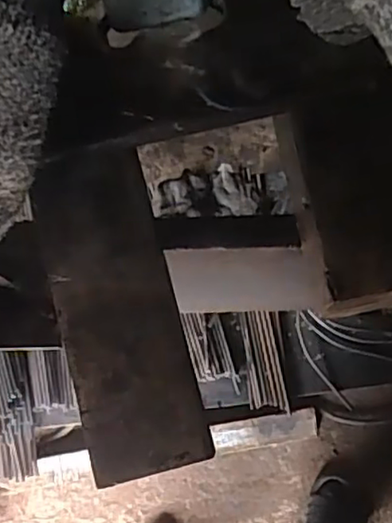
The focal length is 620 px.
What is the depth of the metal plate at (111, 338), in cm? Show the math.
Edge pixels: (74, 156), (156, 474)
Actual span ≈ 13.8 cm
Span in pixels = √((156 − 74)² + (474 − 156)²) = 328 px
Distance = focal length × actual span ÷ span in pixels = 620 × 13.8 ÷ 328 = 26.1 cm
